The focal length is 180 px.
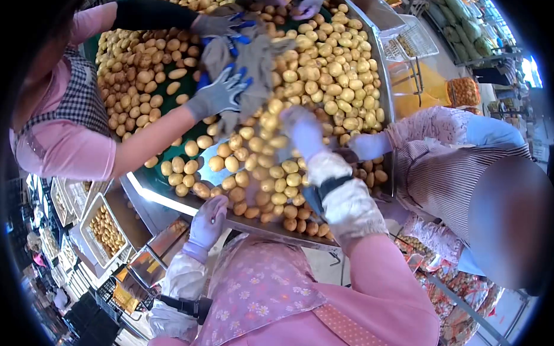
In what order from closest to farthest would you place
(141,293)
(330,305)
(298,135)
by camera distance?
(330,305) < (298,135) < (141,293)

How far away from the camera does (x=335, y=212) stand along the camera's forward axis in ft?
1.144

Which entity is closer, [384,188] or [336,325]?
[336,325]

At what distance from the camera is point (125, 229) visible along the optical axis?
86.7cm

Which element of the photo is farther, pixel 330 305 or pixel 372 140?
pixel 372 140

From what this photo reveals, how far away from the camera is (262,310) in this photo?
0.651ft

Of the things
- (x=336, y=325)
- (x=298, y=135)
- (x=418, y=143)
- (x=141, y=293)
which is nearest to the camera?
(x=336, y=325)

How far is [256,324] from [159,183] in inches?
19.76

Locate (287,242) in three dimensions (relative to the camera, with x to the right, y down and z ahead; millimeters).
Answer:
(33, 213, 529)

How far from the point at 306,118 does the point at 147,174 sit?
50.8cm

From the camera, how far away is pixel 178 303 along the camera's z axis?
0.258 meters

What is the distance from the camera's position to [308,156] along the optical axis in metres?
0.413

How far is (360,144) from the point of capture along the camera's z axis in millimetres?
454

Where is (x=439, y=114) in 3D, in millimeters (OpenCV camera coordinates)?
(429, -167, 323)

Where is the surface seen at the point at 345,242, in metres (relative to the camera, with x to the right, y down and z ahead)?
(0.132, 0.133, 0.315)

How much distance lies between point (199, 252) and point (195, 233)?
0.150 feet

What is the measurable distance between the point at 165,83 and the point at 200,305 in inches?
25.65

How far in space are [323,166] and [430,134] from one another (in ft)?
1.111

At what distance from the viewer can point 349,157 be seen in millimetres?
478

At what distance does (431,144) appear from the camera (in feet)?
1.585

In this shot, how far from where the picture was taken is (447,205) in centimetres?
33.6

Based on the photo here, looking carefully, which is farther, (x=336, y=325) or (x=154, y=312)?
(x=154, y=312)

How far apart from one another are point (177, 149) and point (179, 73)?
0.240 m
